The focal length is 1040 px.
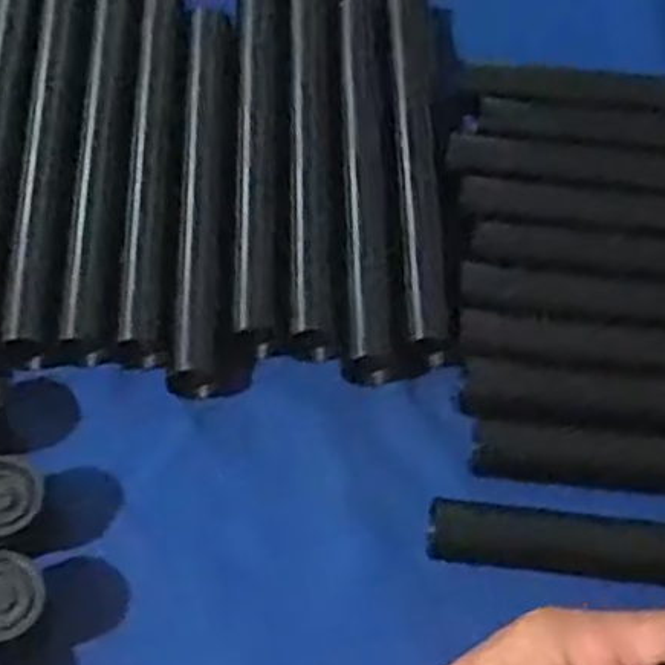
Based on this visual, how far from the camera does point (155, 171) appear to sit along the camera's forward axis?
0.509 meters

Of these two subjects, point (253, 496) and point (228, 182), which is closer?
point (253, 496)

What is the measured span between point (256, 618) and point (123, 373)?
12.8 centimetres

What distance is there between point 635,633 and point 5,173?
354mm

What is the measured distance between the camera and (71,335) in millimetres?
456

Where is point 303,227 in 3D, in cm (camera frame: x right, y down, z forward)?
(-1.4, -4.7, 49.4)

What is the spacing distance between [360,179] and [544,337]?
0.386 ft

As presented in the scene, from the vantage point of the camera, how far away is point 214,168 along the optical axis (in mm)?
514

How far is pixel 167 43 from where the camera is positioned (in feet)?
1.830

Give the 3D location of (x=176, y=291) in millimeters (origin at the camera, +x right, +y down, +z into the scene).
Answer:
(-70, -18, 470)

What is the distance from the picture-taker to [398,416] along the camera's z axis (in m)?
0.458

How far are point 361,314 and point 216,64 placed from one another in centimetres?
16.8

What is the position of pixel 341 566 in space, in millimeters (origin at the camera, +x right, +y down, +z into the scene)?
(4, 95, 416)

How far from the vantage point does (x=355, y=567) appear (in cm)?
41.5

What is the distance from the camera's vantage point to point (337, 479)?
1.442ft

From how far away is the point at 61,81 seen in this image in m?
0.538

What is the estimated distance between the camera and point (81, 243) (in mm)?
483

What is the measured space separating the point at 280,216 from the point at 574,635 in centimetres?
25.4

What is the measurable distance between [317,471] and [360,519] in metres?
0.029
